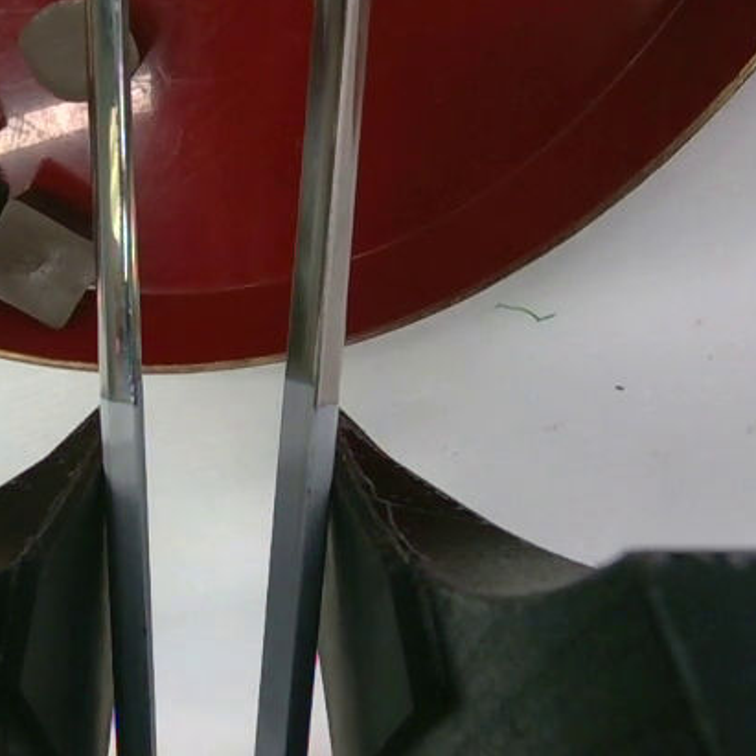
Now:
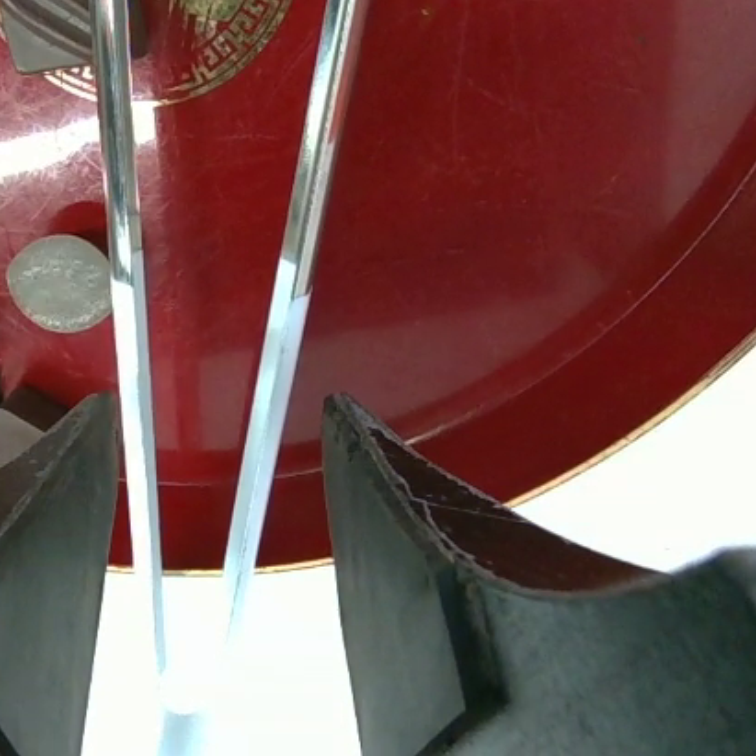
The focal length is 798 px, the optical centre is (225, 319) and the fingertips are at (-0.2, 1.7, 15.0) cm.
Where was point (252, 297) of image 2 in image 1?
[281, 63]
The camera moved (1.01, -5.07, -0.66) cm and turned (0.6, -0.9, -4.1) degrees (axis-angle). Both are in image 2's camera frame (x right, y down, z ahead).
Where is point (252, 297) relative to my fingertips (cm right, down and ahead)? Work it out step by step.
Match in image 1: (281, 63)
Lens distortion: small
With the camera's turn undone = (281, 63) rotated by (-0.6, 0.9, 4.1) degrees = (311, 77)
Parallax in y = 77 − 297 = -220 px
Pixels from centre = 77 − 319 = -242 px
Depth = (focal length × move down − pixels from centre × move ahead) ÷ parallax = (798 × (-5.07) − (-242) × (-0.66)) ÷ (-220) = (-4045.86 − 159.72) ÷ (-220) = -4205.58 ÷ (-220) = 19.1 cm
Right of the camera = (x − centre x) × depth ÷ focal length = (252 − 225) × 19.1 ÷ 798 = 0.6 cm
Down from the camera = (y − centre y) × depth ÷ focal length = (297 − 319) × 19.1 ÷ 798 = -0.5 cm
From the fingertips = (right, down, depth) − fingertips = (0.6, -0.5, 19.1) − (-0.2, 1.7, 15.0) = (0.8, -2.2, 4.1) cm
Would closing now pinch that exact spot? no
